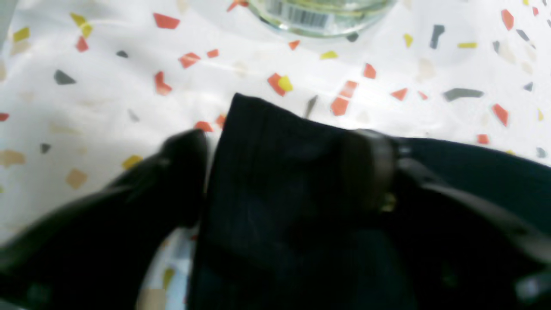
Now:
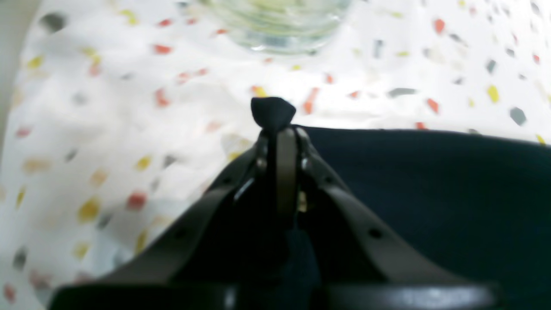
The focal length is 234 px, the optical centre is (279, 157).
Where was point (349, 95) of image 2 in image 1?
[395, 94]
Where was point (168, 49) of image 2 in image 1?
[176, 22]
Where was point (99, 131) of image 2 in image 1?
[83, 118]
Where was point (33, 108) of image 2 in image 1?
[9, 84]
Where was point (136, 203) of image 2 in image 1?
moved
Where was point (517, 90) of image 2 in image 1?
out of view
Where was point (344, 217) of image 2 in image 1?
on the gripper
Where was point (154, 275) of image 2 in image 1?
on the gripper
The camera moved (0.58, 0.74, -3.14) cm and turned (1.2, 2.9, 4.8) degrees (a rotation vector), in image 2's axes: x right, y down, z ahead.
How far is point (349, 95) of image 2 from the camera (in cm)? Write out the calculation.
In image 1: (395, 94)
Lens distortion: small
Corrected for the turn = (395, 94) rotated by (-1.2, -2.9, -4.8) degrees = (375, 92)
Shift in x = 375 - 349 = 26 px
Pixels from centre = 375 - 279 = 96 px
Depth = (focal length * move right - pixels from centre * move ahead) / shift = (234 * 0.58 - 96 * (-3.14)) / 26 = (135.72 - (-301.44)) / 26 = 437.16 / 26 = 16.8 cm
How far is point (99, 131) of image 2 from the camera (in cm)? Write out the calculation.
In image 1: (83, 118)
Lens distortion: small
Corrected for the turn = (83, 118) rotated by (-1.2, -2.9, -4.8) degrees = (60, 139)
Shift in x = 60 - 99 = -39 px
Pixels from centre = 60 - 279 = -219 px
Depth = (focal length * move right - pixels from centre * move ahead) / shift = (234 * 0.58 - (-219) * (-3.14)) / (-39) = (135.72 - 687.66) / (-39) = -551.94 / (-39) = 14.2 cm
